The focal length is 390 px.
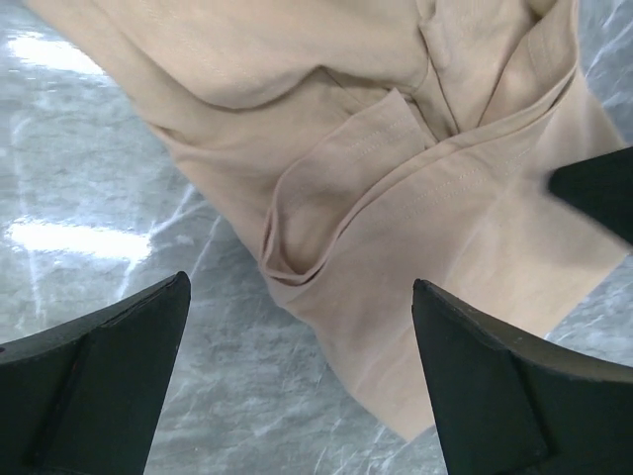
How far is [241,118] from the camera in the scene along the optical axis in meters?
0.19

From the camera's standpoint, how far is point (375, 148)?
204mm

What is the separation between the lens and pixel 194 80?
0.16 m

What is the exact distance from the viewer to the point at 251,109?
7.59 inches

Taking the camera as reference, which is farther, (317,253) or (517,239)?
(517,239)

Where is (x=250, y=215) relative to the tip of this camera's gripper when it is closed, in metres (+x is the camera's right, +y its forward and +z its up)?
(-0.028, 0.056, 0.031)

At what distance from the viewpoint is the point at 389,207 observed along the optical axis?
20.6 cm

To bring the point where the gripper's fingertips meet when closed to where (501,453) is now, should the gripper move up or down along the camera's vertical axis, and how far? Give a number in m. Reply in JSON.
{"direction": "down", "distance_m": 0.026}

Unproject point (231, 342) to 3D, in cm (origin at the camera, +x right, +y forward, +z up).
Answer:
(-5.0, 23.1, -6.1)

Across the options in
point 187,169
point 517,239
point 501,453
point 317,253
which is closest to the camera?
point 501,453

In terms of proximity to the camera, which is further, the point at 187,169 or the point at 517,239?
the point at 517,239

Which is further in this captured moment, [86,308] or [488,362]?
[86,308]

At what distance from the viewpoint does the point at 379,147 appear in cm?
20.4

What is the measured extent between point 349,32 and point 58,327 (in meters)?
0.17

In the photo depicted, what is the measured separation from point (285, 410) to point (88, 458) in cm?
18.1

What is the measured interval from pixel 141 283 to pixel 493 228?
20.6 centimetres

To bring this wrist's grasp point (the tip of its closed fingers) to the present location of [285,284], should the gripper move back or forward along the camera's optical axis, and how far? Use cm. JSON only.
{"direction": "forward", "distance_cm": 5.5}

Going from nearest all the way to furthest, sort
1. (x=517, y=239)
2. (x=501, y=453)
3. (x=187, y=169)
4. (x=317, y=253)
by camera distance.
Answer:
(x=501, y=453) → (x=187, y=169) → (x=317, y=253) → (x=517, y=239)

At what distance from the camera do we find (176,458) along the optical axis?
241 millimetres

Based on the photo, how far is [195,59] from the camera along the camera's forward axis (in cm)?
16.2

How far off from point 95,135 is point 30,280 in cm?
8.1

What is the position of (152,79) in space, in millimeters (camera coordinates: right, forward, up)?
(-72, 170, 71)

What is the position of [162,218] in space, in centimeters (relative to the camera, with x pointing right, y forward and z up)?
(-8.0, 20.2, 1.1)

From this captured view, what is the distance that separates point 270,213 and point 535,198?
164 millimetres

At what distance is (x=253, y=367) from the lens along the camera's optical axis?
23.9 cm

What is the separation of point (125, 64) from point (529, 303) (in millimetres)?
275

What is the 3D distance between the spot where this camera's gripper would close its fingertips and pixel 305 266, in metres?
0.06
